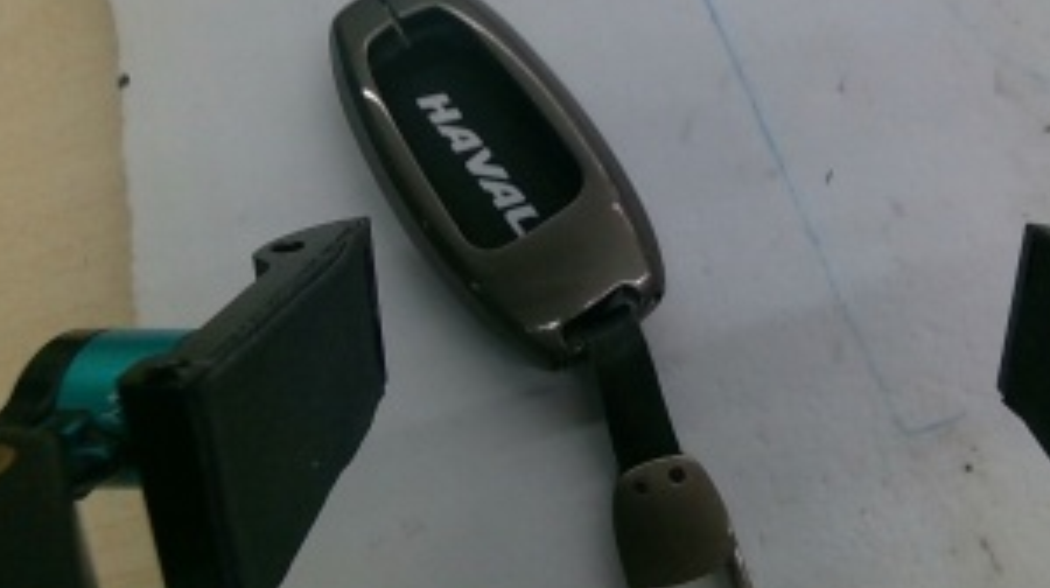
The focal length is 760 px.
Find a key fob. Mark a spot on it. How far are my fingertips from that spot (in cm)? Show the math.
Where the fingertips would meet: pixel (681, 271), depth ≈ 11.4 cm
Key fob: pixel (498, 176), depth ≈ 14.9 cm
Ahead = object depth − fingertip depth = 14.9 − 11.4 = 3.5 cm
Right of the fingertips ≈ -3.3 cm
Down from the fingertips ≈ -1.6 cm
Straight-line distance = √(ahead² + right² + down²) = √(3.5² + (-3.3)² + (-1.6)²) = 5.1 cm
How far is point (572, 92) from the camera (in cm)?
16.9
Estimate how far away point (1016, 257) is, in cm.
15.9
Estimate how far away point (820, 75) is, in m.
0.17
